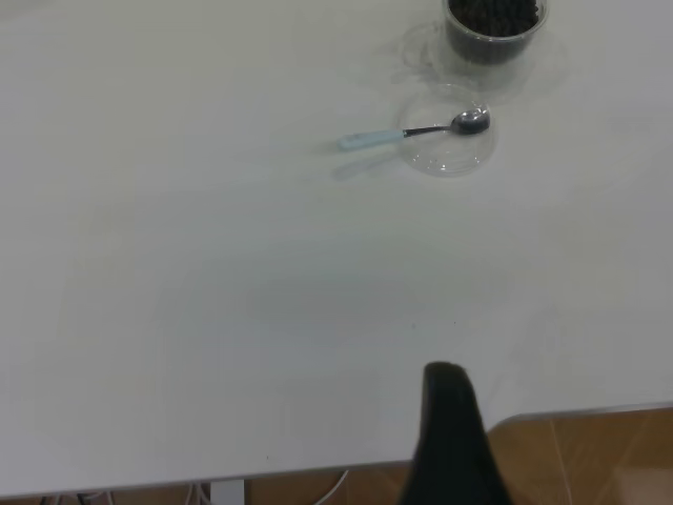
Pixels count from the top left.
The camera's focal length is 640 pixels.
Point <621, 423> sits 121.2 cm from the camera.
Point <339, 483> sits 113.4 cm from the camera.
Point <35, 210> sits 53.0 cm from the camera.
Point <69, 60> sits 59.6 cm from the camera.
Point <189, 412> sits 46.1 cm from the camera.
